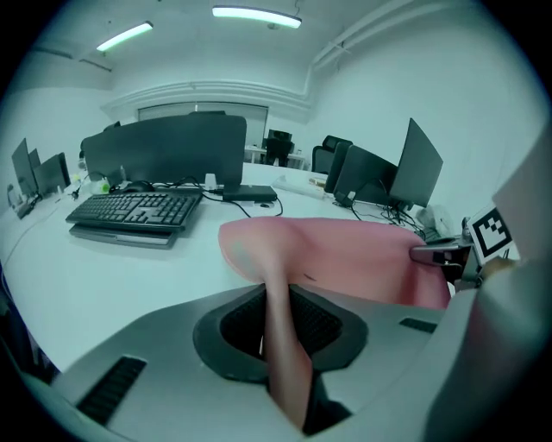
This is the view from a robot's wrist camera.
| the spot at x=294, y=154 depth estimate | 298.4 cm |
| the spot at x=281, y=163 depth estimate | 251.9 cm |
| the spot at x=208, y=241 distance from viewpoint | 24.3 cm |
